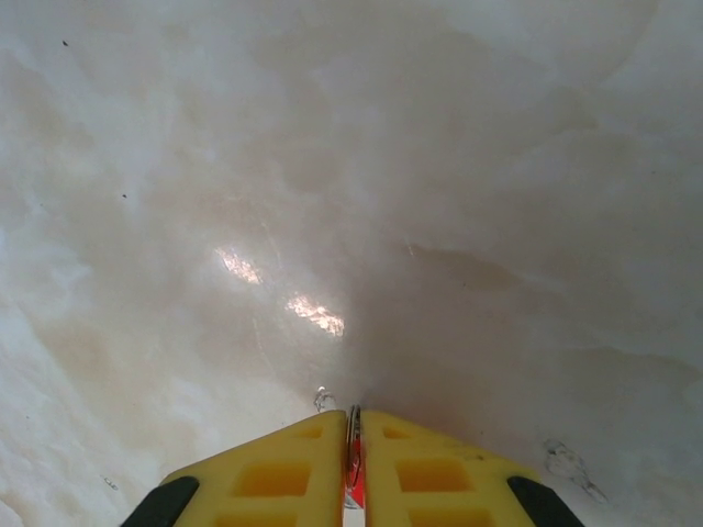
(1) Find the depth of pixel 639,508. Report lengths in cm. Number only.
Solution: 8.7
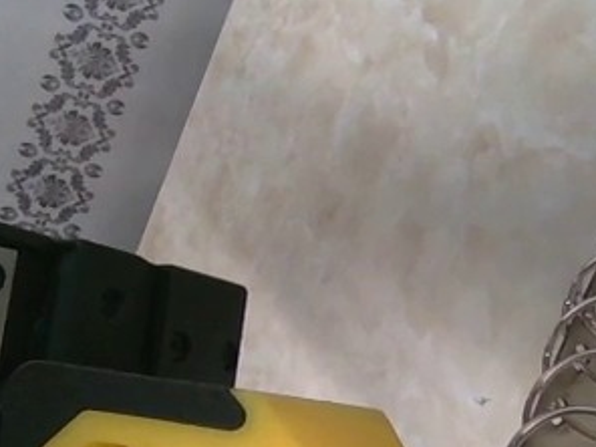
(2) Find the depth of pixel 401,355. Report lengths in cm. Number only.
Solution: 34.3
